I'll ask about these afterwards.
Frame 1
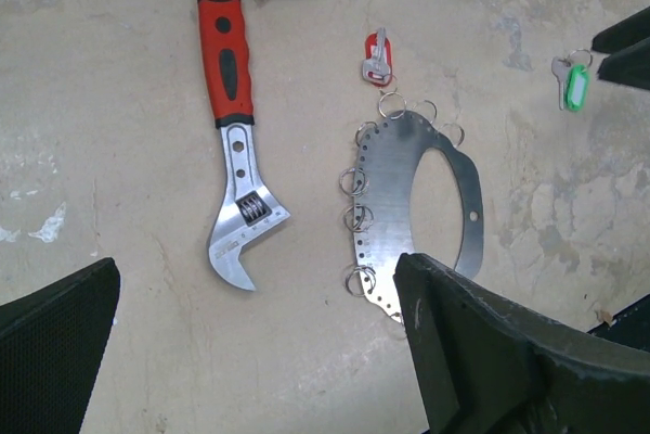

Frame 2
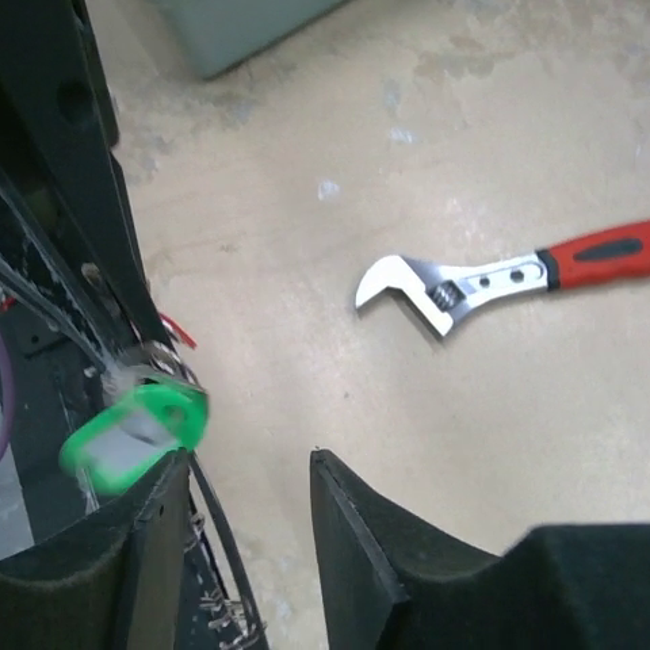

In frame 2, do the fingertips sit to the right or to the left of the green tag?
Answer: right
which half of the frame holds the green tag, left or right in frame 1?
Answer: right
